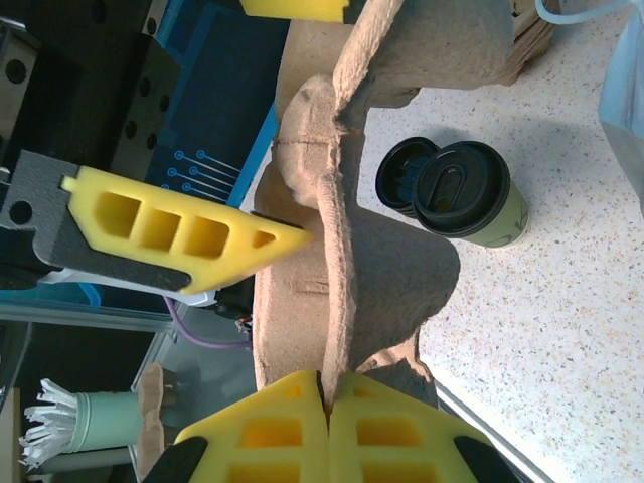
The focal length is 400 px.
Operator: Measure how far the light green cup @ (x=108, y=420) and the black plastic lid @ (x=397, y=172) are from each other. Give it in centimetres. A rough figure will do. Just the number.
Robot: 72
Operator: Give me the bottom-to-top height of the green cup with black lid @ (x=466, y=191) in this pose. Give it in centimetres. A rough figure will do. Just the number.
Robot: 13
